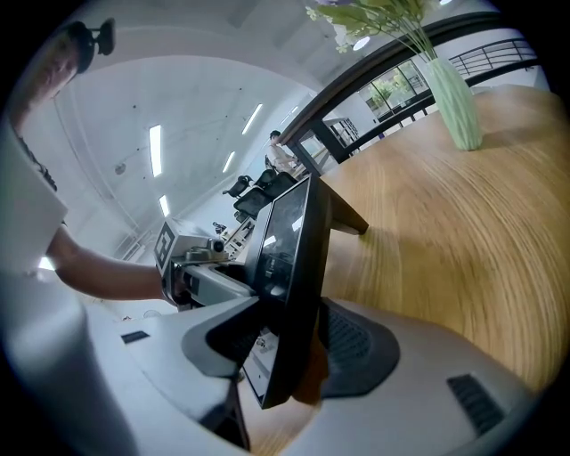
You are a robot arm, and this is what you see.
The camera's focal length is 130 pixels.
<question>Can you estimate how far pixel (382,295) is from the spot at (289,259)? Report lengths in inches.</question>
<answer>3.3</answer>
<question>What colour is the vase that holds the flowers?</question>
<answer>Pale green</answer>
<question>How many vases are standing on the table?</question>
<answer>There is one vase on the table.</answer>
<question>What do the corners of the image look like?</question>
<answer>Dark, with a rounded black border</answer>
